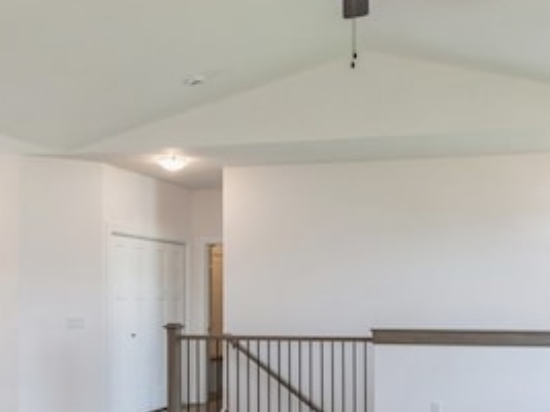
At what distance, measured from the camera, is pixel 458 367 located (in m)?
4.61

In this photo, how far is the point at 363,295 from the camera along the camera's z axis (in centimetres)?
600

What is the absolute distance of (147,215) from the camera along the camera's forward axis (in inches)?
297

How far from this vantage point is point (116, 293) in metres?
7.05

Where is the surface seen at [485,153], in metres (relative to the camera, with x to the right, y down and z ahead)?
(2.03, -0.52, 5.53)

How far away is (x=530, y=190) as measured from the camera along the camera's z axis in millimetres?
5424

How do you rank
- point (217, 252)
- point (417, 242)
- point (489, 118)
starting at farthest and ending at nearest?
1. point (217, 252)
2. point (417, 242)
3. point (489, 118)

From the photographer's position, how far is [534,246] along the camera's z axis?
5330 mm

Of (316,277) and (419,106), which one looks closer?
(419,106)

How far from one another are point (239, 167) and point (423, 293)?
2.43 meters

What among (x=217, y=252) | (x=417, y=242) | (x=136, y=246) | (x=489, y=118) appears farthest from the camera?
(x=217, y=252)

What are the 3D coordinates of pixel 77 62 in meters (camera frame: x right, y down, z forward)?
(-1.35, -0.98, 4.90)

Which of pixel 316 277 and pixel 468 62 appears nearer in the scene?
pixel 468 62

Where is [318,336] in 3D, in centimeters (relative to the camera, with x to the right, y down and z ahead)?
(45, 133, 593)

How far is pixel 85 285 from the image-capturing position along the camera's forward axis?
671cm

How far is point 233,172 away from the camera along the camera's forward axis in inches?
268

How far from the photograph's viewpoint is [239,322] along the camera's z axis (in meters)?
6.59

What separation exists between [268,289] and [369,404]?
5.45 ft

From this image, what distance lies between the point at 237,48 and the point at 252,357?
315cm

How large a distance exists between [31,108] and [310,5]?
2462 millimetres

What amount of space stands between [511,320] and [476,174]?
1.50 metres

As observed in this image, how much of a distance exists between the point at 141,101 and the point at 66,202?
1687 millimetres

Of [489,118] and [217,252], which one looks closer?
[489,118]
